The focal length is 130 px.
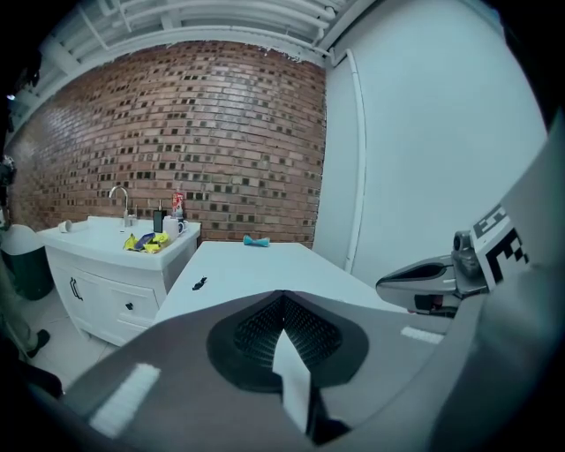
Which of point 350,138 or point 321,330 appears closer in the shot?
point 321,330

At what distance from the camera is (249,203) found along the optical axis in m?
0.852

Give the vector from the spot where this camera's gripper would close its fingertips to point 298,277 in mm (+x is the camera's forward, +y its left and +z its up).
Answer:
(320, -48, -124)

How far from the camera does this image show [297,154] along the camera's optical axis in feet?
2.947

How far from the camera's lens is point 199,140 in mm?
679

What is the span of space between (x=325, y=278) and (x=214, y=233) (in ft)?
2.346

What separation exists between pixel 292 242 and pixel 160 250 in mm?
813

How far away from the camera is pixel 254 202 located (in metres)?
0.863

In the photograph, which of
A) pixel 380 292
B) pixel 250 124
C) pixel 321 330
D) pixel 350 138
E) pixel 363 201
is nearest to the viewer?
pixel 321 330

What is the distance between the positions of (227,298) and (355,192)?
760 mm

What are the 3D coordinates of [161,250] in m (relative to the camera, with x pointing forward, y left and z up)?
(0.361, 0.411, -0.087)

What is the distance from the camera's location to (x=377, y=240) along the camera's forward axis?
0.552 m

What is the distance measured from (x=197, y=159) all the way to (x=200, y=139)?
0.451ft

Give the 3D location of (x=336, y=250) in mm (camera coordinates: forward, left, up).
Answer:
(803, -346, -161)

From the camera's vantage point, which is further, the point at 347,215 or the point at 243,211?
the point at 243,211

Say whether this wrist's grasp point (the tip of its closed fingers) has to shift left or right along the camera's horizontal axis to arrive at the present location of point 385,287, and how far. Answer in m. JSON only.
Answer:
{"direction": "right", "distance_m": 0.127}

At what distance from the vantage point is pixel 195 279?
330 millimetres

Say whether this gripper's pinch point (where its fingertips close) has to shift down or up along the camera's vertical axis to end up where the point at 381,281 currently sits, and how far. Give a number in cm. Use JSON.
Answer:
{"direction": "down", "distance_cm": 2.3}

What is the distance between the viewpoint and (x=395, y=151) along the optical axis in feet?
1.490

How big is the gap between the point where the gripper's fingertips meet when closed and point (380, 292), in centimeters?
13.9

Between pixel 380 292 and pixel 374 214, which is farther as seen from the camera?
pixel 374 214

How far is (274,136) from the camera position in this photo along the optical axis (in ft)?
2.704

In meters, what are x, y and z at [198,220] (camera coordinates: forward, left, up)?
(0.765, 0.534, 0.031)

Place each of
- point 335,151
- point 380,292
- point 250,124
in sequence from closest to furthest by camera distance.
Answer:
1. point 380,292
2. point 250,124
3. point 335,151

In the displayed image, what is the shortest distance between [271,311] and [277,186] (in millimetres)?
873

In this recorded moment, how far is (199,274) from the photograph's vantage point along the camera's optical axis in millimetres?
356

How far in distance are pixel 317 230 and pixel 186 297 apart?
928mm
